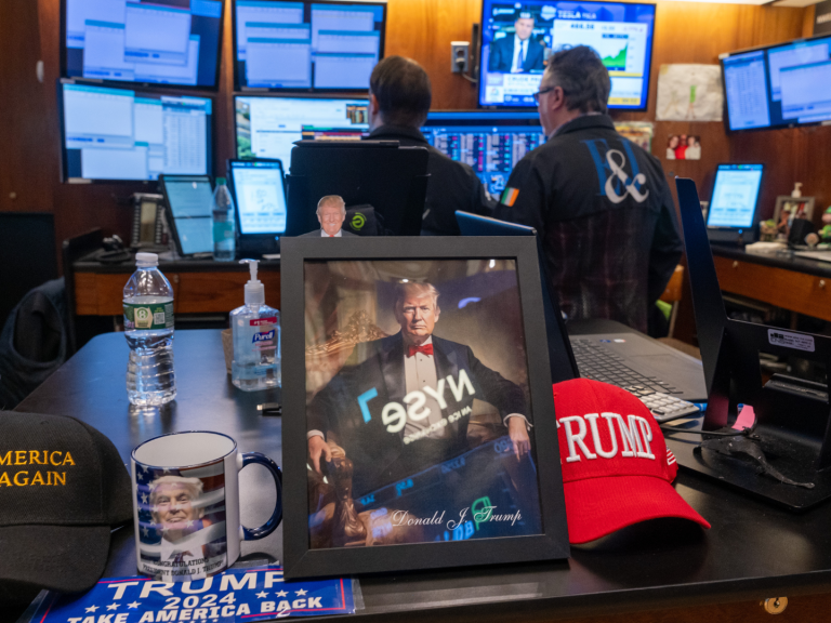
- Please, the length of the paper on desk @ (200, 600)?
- 27.5 centimeters
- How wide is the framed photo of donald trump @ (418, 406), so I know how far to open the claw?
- 25.3 centimeters
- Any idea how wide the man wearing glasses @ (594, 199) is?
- 42.8 centimeters
